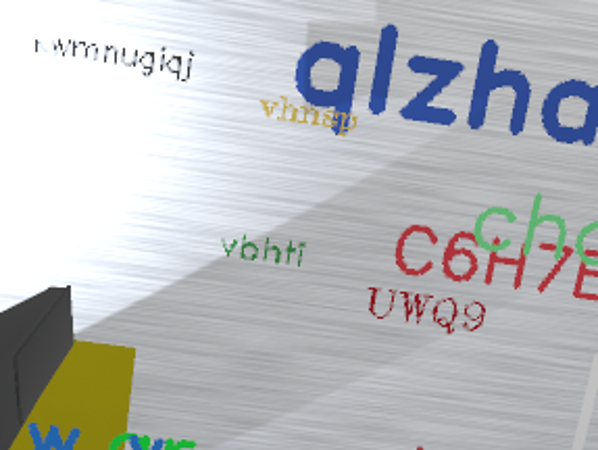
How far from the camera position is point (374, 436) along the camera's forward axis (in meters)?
0.307

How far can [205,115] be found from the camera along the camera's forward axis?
274mm

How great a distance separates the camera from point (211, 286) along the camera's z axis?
0.291 metres

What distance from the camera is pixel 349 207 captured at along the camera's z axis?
11.11 inches

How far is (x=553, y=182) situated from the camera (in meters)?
0.279

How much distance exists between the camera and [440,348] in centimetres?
29.7

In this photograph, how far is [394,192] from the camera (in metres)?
0.281

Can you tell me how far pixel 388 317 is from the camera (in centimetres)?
29.4
